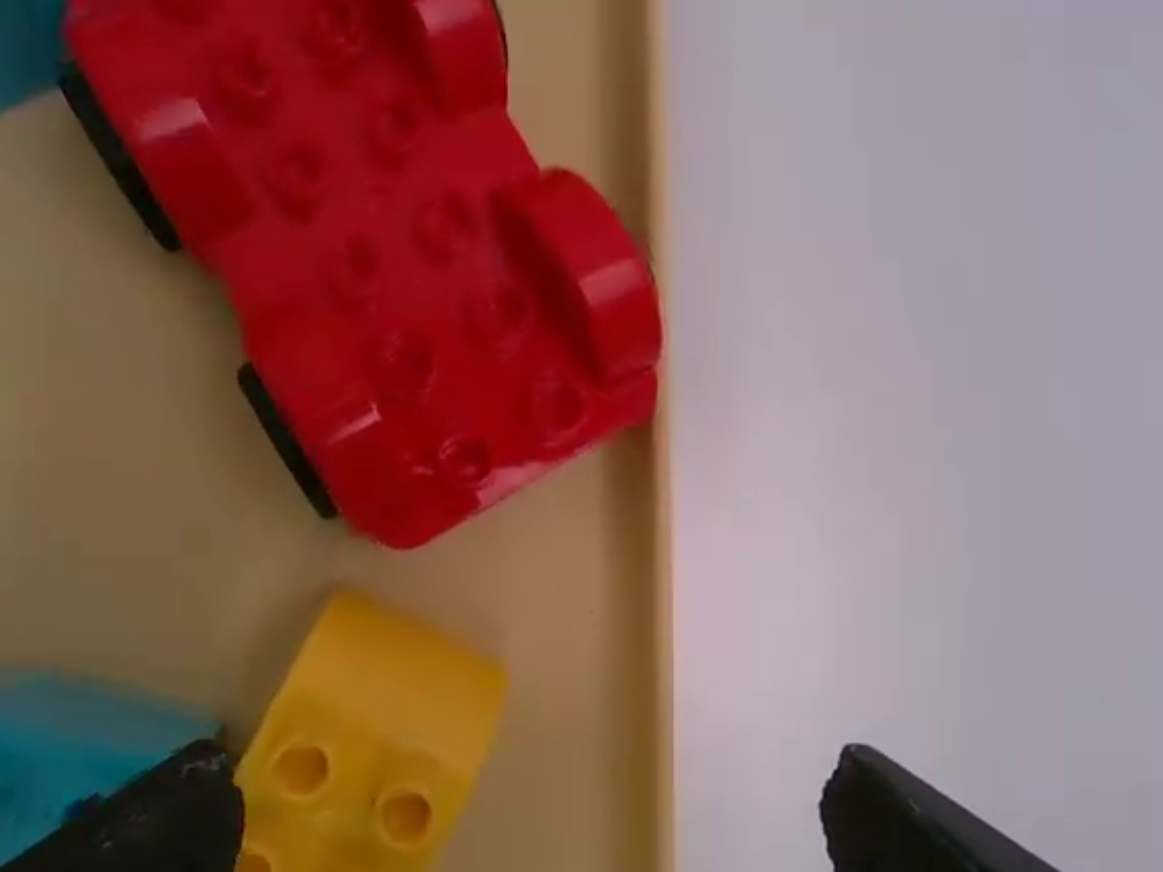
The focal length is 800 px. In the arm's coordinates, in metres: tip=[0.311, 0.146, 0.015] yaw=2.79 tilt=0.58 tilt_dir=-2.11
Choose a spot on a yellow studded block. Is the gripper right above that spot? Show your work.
Yellow studded block: at (355, 799)
Where the gripper would land: (505, 743)
Gap right in the picture ≈ -0.022 m
Gap up in the picture ≈ -0.007 m
Picture right, in the arm's axes = (cos(yaw), sin(yaw)) = (cos(2.79), sin(2.79)) = (-0.939, 0.344)
Picture up, in the arm's axes = (-sin(yaw), cos(yaw)) = (-0.344, -0.939)
Move = gap right × picture right + gap up × picture up = -0.022 × (-0.939, 0.344) + (-0.007) × (-0.344, -0.939) = (0.023, -0.001) m
New position = tip + move = (0.311, 0.146) + (0.023, -0.001) = (0.334, 0.145) m
Length of the move = √(0.023² + (-0.001)²) = 0.023 m
Lined up (within 0.02 m)? 0.023 ≥ 0.02, so no
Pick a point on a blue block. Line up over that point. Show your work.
Blue block: at (27, 774)
Where the gripper would land: (505, 743)
Gap right in the picture ≈ -0.065 m
Gap up in the picture ≈ -0.002 m
Picture right, in the arm's axes = (cos(yaw), sin(yaw)) = (cos(2.79), sin(2.79)) = (-0.939, 0.344)
Picture up, in the arm's axes = (-sin(yaw), cos(yaw)) = (-0.344, -0.939)
Move = gap right × picture right + gap up × picture up = -0.065 × (-0.939, 0.344) + (-0.002) × (-0.344, -0.939) = (0.062, -0.020) m
New position = tip + move = (0.311, 0.146) + (0.062, -0.020) = (0.373, 0.126) m
Length of the move = √(0.062² + (-0.020)²) = 0.065 m
Lined up before the move (within 0.02 m)? 0.065 ≥ 0.02, so no
